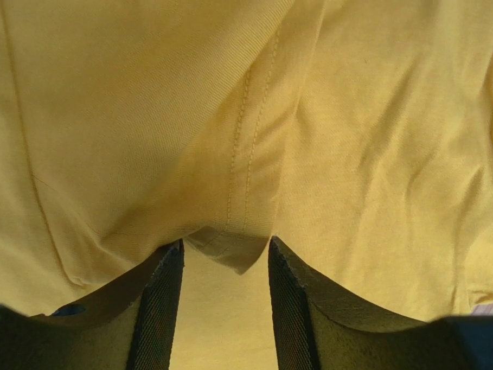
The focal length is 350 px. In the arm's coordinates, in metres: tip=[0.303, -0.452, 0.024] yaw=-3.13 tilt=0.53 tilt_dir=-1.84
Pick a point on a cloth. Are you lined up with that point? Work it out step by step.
Cloth: at (234, 195)
Going straight down, the gripper lands at: (224, 241)
Error right in the picture: about 0.003 m
Error up in the picture: about 0.021 m
Picture right, in the arm's axes = (cos(yaw), sin(yaw)) = (cos(-3.13), sin(-3.13)) = (-1.000, -0.012)
Picture up, in the arm's axes = (-sin(yaw), cos(yaw)) = (0.012, -1.000)
Move = error right * picture right + error up * picture up = 0.003 * (-1.000, -0.012) + 0.021 * (0.012, -1.000) = (-0.003, -0.021) m
Target = tip + move = (0.303, -0.452) + (-0.003, -0.021) = (0.300, -0.473) m
Length of the move = sqrt((-0.003)^2 + (-0.021)^2) = 0.021 m
Lined up (within 0.02 m)? 0.021 >= 0.02, so no
